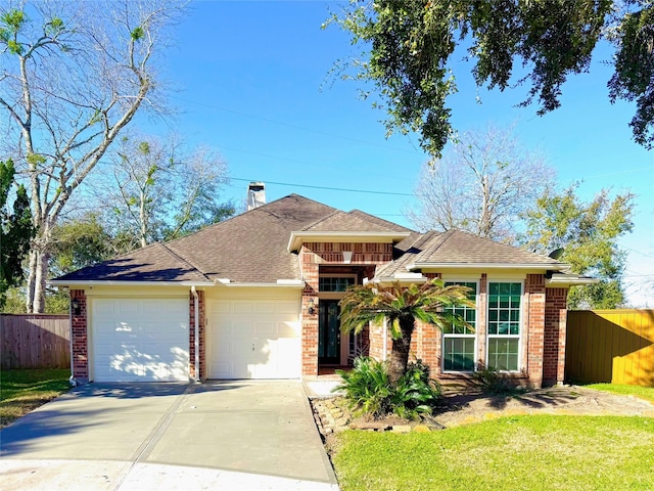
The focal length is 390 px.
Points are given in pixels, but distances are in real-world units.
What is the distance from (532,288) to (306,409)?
5734 mm

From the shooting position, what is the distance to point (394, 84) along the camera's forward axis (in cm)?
603

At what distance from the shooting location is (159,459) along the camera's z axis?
501cm

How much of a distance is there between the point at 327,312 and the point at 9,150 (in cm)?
1428

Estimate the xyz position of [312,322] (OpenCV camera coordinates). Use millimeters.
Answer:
(-379, 1974, 9867)

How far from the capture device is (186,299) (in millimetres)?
9688

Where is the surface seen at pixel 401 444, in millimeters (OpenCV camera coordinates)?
(1062, 2849, 5527)

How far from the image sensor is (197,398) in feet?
26.7

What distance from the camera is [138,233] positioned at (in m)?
23.8

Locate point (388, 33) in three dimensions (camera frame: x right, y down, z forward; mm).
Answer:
(905, -3103, 5645)

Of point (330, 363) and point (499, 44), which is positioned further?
point (330, 363)

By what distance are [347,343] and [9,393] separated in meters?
8.39

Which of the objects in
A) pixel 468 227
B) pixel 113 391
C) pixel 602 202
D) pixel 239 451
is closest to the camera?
pixel 239 451

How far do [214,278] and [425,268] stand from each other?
5.29m

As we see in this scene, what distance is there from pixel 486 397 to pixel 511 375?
1.44 meters

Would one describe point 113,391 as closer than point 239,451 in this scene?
No

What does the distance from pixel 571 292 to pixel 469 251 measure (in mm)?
12879

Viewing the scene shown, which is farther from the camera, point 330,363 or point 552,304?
point 330,363

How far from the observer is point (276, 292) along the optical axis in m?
10.3

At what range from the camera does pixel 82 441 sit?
224 inches

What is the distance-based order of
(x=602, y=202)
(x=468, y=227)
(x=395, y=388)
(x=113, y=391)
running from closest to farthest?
1. (x=395, y=388)
2. (x=113, y=391)
3. (x=602, y=202)
4. (x=468, y=227)

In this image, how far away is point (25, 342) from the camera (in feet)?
39.2

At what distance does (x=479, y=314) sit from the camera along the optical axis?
8.79 m
